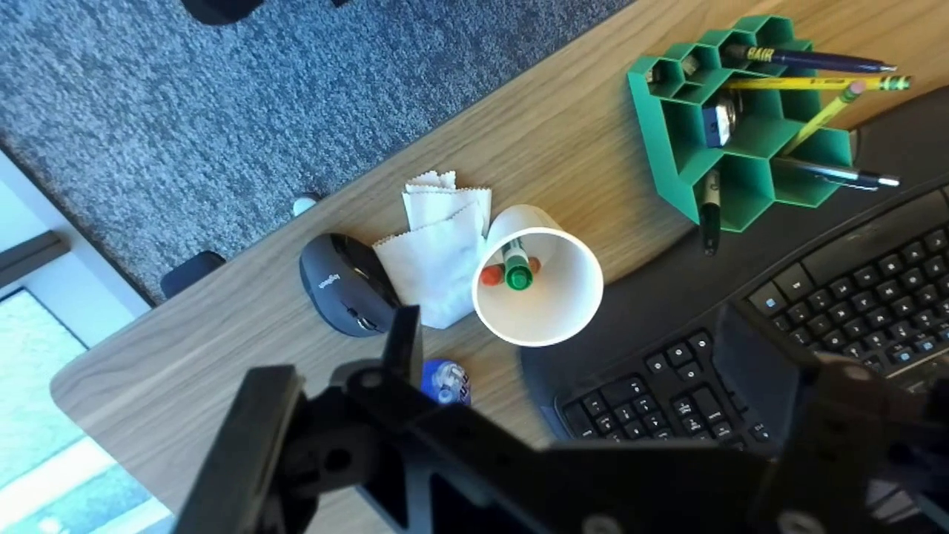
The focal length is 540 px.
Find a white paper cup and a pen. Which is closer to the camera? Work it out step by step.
White paper cup: pixel (538, 316), depth ≈ 40.6 cm
Pen: pixel (805, 60), depth ≈ 33.5 cm
Depths: 33.5 < 40.6
Closer to the camera: pen
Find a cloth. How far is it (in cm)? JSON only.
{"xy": [430, 256], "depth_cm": 46.3}
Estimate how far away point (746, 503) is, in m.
0.08
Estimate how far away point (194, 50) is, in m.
1.10
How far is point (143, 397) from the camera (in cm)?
53.4
